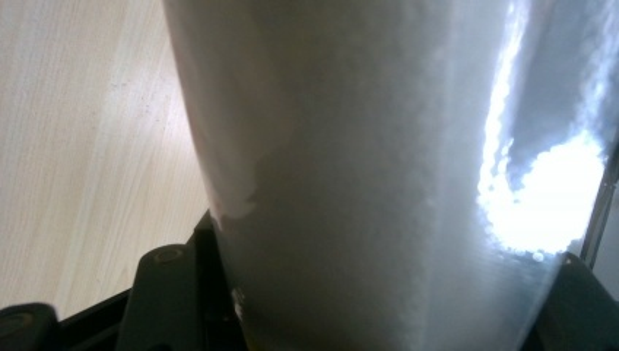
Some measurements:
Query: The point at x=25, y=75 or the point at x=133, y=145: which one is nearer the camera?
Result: The point at x=25, y=75
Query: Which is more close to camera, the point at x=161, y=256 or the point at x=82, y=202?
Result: The point at x=161, y=256
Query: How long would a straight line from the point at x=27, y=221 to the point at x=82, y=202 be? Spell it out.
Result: Thirty-four millimetres
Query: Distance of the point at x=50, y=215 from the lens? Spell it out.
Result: One hundred seventy-seven millimetres
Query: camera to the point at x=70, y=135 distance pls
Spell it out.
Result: One hundred seventy-seven millimetres
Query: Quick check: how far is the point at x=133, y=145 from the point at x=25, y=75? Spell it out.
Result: Ninety-one millimetres
